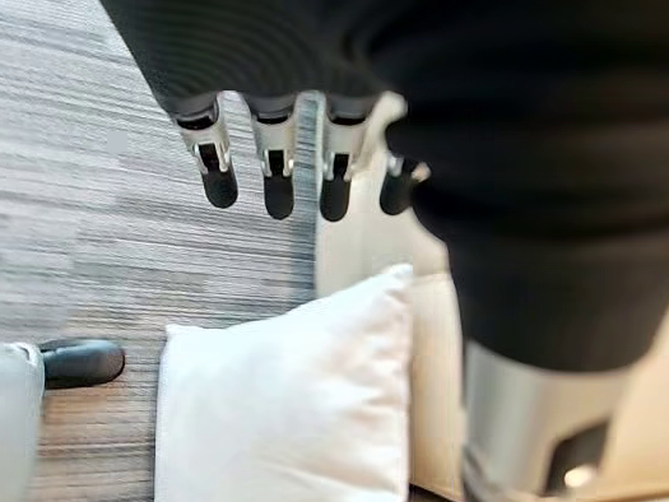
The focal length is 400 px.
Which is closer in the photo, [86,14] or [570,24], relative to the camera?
[570,24]

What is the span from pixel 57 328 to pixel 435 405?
1.705ft

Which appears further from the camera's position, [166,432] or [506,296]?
[166,432]

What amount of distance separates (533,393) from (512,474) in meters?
0.019

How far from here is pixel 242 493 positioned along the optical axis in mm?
383

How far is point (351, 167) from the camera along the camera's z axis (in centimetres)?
17.1

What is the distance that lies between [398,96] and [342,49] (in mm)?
13

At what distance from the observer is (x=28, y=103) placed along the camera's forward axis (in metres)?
0.632

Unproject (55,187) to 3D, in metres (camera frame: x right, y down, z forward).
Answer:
(-0.417, -0.093, 0.611)

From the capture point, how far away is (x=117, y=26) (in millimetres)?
82

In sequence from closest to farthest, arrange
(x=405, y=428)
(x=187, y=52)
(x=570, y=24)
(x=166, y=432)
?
(x=570, y=24) < (x=187, y=52) < (x=405, y=428) < (x=166, y=432)

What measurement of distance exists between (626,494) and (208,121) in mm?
436

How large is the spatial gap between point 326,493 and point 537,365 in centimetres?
32.3

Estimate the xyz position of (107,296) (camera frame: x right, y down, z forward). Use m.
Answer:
(-0.333, 0.068, 0.589)

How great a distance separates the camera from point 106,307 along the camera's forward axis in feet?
1.915

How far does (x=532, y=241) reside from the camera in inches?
2.11

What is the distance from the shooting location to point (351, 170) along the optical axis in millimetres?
172

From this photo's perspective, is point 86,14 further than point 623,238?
Yes

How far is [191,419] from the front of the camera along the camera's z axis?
19.55 inches

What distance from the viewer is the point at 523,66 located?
0.157ft

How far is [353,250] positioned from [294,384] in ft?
1.020

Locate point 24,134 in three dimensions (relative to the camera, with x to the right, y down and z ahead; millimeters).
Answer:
(-465, -174, 618)

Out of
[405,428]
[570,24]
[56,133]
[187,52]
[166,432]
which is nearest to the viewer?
[570,24]
